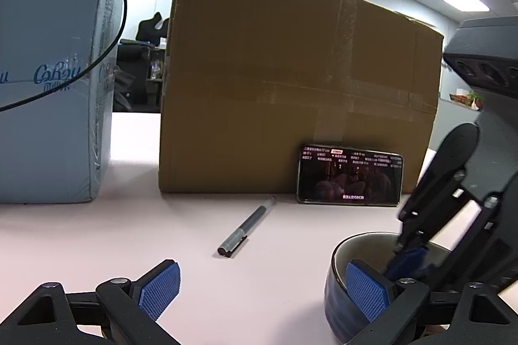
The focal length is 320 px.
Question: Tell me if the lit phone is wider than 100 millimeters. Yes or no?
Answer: No

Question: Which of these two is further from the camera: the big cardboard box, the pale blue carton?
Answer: I think the big cardboard box.

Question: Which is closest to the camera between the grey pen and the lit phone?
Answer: The grey pen is the nearer one.

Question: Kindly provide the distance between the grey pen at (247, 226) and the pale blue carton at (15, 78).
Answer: I get 290 millimeters.

